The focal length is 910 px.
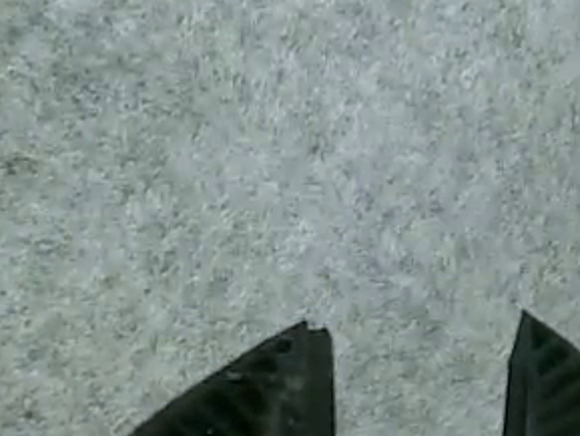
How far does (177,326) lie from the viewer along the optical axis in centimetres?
24.5

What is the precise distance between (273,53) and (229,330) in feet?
0.247

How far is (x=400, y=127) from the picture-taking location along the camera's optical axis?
0.254 m

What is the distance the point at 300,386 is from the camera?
0.406 ft

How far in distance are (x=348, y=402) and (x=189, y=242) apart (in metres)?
0.071

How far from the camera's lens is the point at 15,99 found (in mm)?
219

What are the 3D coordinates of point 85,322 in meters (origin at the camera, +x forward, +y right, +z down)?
(0.236, -0.051, 0.026)

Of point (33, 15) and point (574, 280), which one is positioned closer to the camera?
point (33, 15)

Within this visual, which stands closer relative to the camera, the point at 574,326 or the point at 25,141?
the point at 25,141

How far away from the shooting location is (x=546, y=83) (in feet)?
0.877

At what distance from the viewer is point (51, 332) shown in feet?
0.767

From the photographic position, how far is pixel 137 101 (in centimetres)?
22.8

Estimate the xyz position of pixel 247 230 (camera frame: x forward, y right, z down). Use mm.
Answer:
(246, -11, 3)

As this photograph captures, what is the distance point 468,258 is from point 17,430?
0.437 feet

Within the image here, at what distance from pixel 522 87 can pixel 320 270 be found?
3.19 inches

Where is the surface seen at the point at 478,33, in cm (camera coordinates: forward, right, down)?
(25.6, 5.4, -5.3)

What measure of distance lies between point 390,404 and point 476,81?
0.100 meters

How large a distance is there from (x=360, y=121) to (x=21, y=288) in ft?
0.316

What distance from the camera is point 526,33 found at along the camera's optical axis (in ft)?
0.857

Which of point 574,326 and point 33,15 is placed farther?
point 574,326

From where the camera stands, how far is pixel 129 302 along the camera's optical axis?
23.9 centimetres
